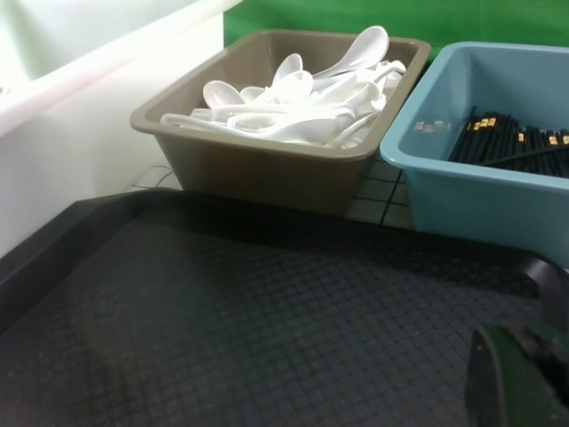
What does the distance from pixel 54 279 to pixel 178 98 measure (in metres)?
0.21

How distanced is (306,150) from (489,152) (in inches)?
9.40

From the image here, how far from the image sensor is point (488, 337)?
100mm

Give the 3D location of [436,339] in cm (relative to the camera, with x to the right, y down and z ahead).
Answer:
(10.4, 8.7, 36.4)

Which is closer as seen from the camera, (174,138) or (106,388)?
(106,388)

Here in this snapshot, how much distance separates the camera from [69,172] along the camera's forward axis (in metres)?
0.49

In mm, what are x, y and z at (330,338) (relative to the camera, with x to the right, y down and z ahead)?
(32, 88, 375)

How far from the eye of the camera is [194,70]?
1.939ft

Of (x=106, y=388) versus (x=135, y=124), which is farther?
(x=135, y=124)

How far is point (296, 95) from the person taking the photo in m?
0.55

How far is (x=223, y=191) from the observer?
0.51m

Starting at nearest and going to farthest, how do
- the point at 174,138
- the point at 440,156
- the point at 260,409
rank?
1. the point at 260,409
2. the point at 174,138
3. the point at 440,156

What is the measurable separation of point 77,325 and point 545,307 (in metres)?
0.34

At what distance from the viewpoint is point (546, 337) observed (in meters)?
0.10

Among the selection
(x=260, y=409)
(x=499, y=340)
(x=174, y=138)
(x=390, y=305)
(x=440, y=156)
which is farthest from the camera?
(x=440, y=156)

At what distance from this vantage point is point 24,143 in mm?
436

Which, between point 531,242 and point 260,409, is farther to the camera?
point 531,242

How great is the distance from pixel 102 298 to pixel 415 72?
37.8 cm

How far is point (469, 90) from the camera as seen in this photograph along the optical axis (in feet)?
2.06

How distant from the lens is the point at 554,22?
582 millimetres

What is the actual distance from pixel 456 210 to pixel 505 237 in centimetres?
4.6

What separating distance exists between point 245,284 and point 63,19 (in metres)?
0.52

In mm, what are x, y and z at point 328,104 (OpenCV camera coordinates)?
(43, -107, 527)
